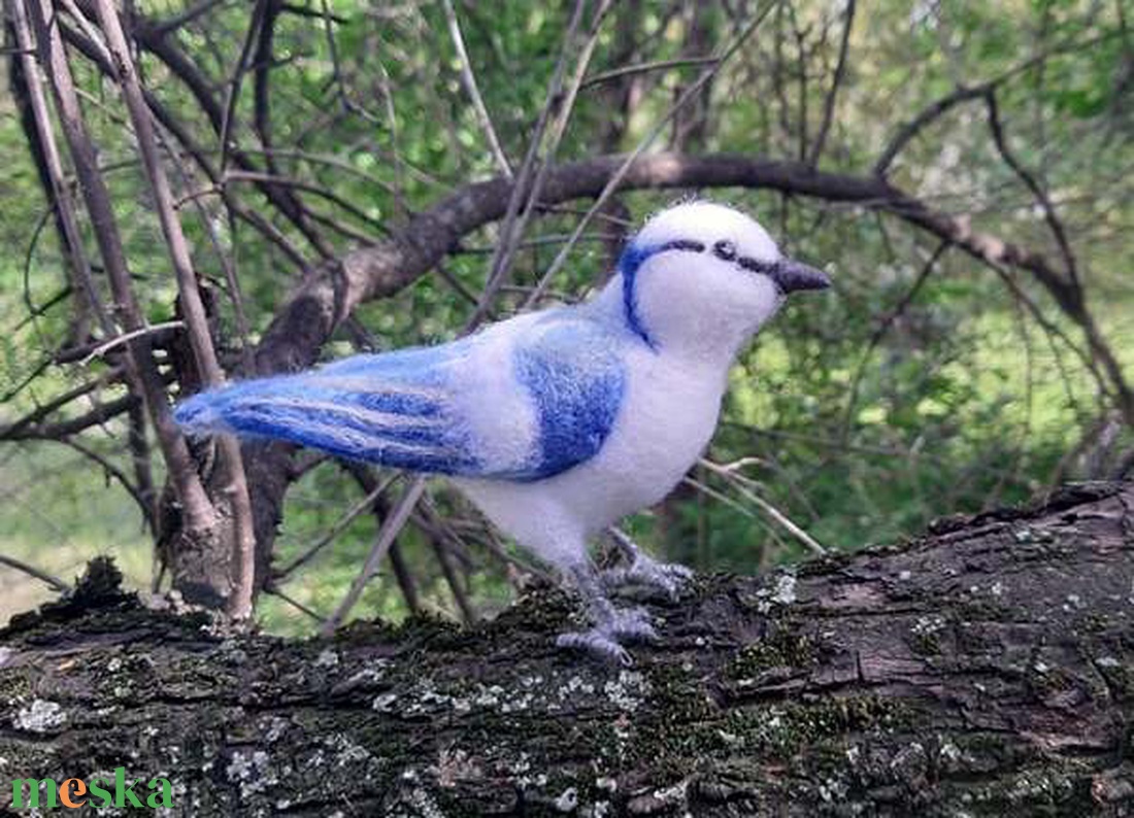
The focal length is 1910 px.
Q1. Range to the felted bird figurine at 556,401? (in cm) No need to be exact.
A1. ~38 cm.

